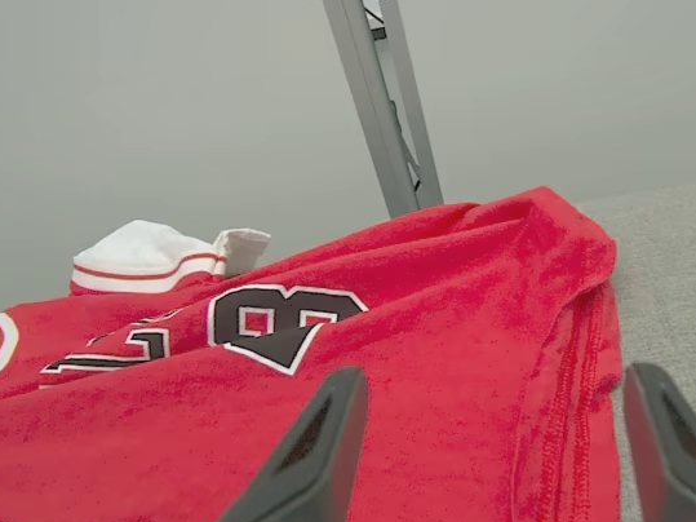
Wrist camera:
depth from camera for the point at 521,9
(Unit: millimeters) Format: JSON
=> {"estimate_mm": 594}
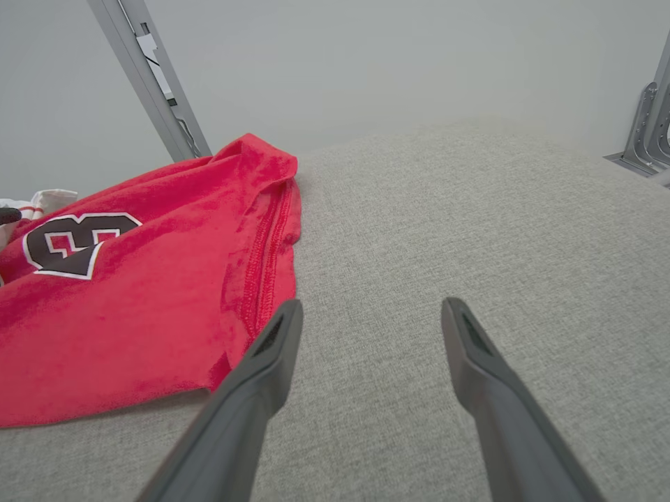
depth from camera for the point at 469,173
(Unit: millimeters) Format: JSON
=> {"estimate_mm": 269}
